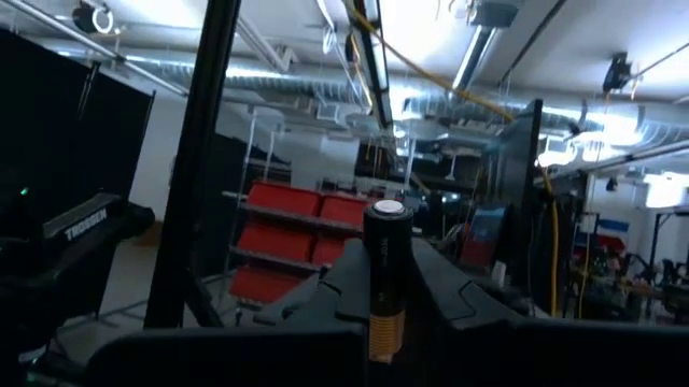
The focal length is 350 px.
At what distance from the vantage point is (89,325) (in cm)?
244.3

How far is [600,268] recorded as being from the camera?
13.715 feet

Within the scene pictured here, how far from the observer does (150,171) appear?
381.9 centimetres

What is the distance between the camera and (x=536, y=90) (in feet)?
13.12

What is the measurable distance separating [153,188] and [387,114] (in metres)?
2.63

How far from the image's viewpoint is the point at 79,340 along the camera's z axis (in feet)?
7.32

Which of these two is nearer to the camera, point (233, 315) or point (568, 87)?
point (233, 315)

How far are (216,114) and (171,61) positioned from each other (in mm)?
4700

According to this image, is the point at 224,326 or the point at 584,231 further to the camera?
the point at 584,231

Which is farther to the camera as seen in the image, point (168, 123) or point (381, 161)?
point (381, 161)

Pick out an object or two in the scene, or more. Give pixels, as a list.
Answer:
- copper band [385,337]

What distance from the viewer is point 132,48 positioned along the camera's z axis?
14.725 ft

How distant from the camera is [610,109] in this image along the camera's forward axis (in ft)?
12.59

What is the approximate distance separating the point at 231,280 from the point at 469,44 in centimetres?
281.3

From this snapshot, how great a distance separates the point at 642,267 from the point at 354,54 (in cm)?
428.4

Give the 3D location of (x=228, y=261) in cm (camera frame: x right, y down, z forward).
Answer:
(-89.1, 50.0, 262.3)

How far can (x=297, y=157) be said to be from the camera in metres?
4.87

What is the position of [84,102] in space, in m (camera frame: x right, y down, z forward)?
(-1.570, -0.555, 2.064)
